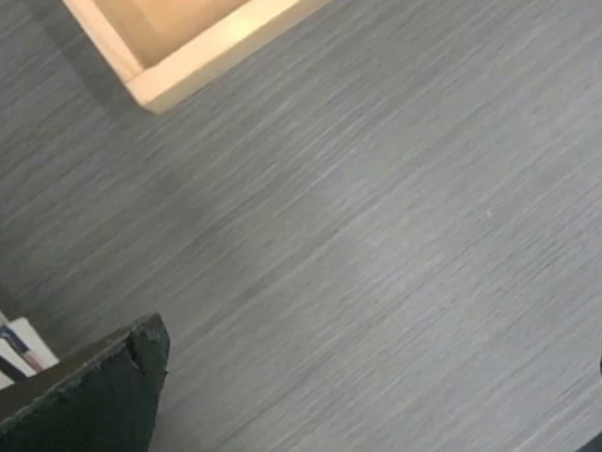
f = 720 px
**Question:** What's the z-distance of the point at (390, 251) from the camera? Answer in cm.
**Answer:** Around 48 cm.

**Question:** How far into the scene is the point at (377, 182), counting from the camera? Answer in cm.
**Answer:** Around 48 cm.

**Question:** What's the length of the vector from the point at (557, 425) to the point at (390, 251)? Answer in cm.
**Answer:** Around 17 cm.

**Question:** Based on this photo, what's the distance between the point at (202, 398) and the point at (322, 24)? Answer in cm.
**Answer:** Around 26 cm.

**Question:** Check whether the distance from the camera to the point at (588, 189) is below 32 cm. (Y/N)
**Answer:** N.

